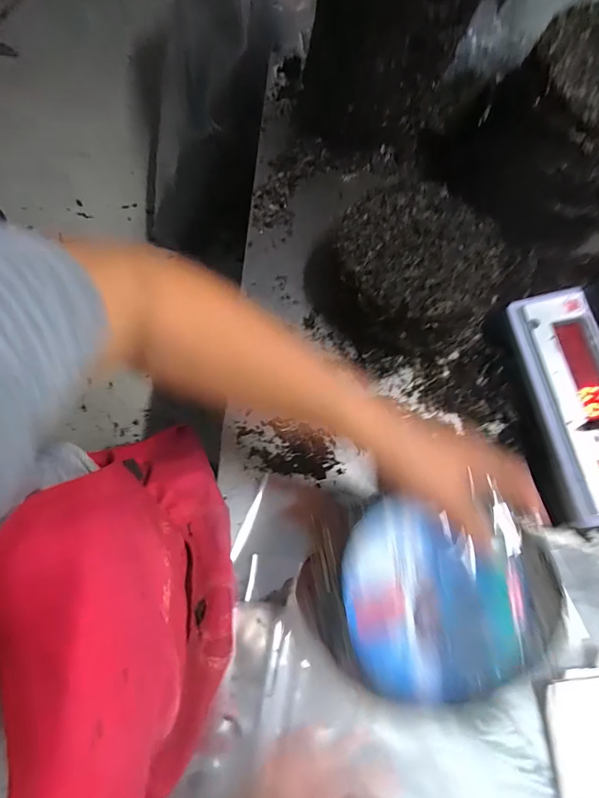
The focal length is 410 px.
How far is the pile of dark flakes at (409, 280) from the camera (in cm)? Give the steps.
Edges: (335, 223), (481, 328)
True size ≈ 23.5 cm
Size in pixels = √((481 − 335)² + (328 − 223)²) = 180 px
Distance from the camera = focal length × true size / size in pixels = 410 × 23.5 / 180 = 53.5 cm
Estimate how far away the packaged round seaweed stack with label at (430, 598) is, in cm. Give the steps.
Edges: (296, 596), (564, 596)
True size ≈ 22.1 cm
Size in pixels = 564 − 296 = 268 px
Distance from the camera = focal length × true size / size in pixels = 410 × 22.1 / 268 = 33.8 cm
